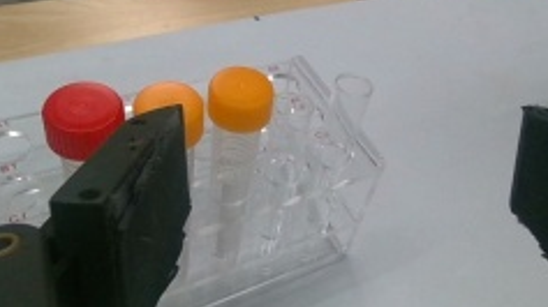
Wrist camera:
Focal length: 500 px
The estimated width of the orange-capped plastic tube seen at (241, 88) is 1.9 centimeters.
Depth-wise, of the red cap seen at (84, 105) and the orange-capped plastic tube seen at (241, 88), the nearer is the red cap.
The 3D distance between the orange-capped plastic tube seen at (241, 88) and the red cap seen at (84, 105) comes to 4.6 centimeters.
